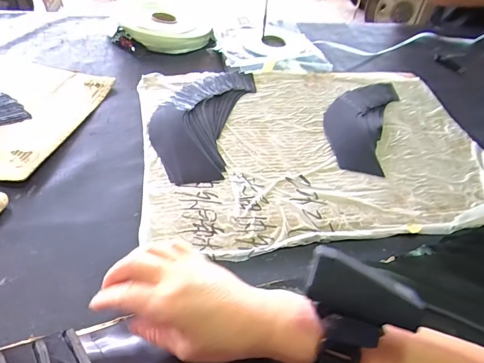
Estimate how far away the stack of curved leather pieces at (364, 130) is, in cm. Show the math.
Endpoints: (379, 83), (379, 176)
True size ≈ 14.4 cm
Size in pixels = 176 − 83 = 93 px
Focal length ≈ 380 px
Depth = focal length × true size ÷ size in pixels = 380 × 14.4 ÷ 93 = 58.8 cm
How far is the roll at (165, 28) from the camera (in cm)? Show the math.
Endpoints: (118, 19), (212, 36)
True size ≈ 18.4 cm
Size in pixels = √((212 − 118)² + (36 − 19)²) = 96 px
Depth = focal length × true size ÷ size in pixels = 380 × 18.4 ÷ 96 = 72.8 cm
